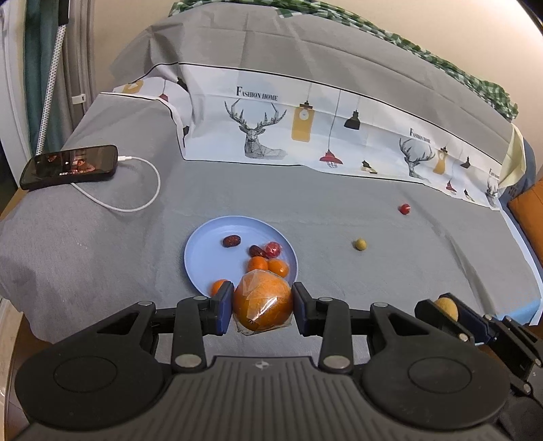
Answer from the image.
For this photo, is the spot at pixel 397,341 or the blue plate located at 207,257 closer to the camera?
the spot at pixel 397,341

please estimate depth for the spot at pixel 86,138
33.4 centimeters

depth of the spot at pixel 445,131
73.8 centimeters

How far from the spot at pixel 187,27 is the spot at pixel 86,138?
45.1 centimeters

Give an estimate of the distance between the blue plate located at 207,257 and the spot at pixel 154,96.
40.7 centimeters

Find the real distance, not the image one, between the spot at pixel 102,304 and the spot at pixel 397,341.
29.6 centimeters

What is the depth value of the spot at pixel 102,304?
24.1 centimeters

